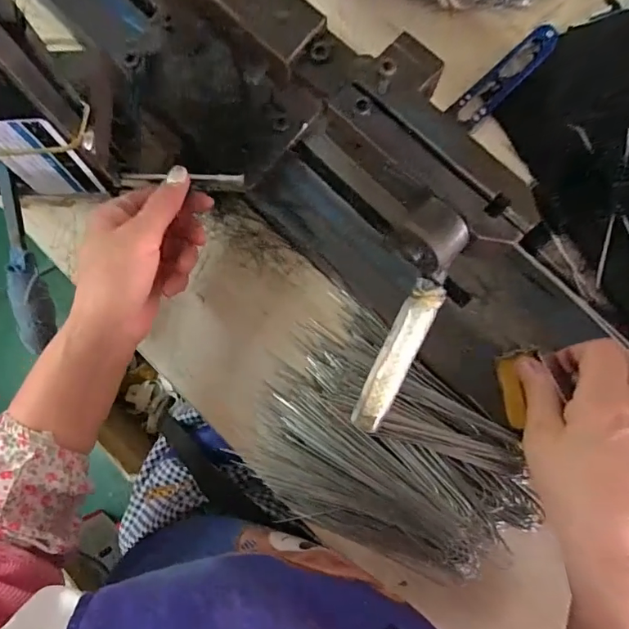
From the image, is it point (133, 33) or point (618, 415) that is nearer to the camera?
point (618, 415)

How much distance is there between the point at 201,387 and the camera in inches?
15.73

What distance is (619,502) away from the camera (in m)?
0.275

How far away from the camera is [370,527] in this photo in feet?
1.187

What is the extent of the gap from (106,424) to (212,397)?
0.672 m

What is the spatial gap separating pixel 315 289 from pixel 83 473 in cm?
23.6

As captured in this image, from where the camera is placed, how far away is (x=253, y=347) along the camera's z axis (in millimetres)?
402

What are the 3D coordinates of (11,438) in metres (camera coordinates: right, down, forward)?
(-0.200, 0.081, 0.270)

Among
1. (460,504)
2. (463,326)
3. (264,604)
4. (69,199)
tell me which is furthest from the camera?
(69,199)

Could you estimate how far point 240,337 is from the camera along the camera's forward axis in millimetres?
401

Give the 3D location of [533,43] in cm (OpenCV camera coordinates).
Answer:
(15.9, -19.8, 43.5)

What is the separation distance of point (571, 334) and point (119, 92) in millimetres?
357

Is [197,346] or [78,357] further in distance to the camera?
[197,346]

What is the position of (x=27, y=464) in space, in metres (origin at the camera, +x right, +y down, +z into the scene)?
(-0.188, 0.097, 0.267)

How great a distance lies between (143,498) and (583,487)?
39.0 centimetres

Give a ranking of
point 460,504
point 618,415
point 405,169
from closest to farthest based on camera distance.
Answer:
point 405,169 → point 618,415 → point 460,504

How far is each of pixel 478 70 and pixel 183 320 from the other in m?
0.306

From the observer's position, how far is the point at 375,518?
0.360 meters

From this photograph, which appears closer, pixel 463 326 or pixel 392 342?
pixel 392 342

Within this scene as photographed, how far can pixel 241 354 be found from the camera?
1.314 ft

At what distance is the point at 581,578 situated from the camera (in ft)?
0.914

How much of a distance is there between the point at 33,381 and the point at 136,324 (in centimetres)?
7.9

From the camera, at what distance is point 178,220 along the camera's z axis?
1.116 feet
